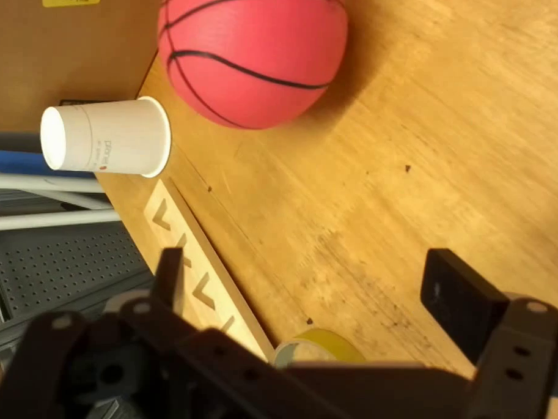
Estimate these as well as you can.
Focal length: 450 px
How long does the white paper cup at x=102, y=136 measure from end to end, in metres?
0.127

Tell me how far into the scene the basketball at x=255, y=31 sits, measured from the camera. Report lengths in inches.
9.2

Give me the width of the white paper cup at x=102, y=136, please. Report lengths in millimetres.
68

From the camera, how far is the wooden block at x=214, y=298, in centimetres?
41.0

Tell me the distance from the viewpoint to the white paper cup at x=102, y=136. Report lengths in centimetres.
42.5

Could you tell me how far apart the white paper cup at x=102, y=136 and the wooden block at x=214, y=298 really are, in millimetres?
185

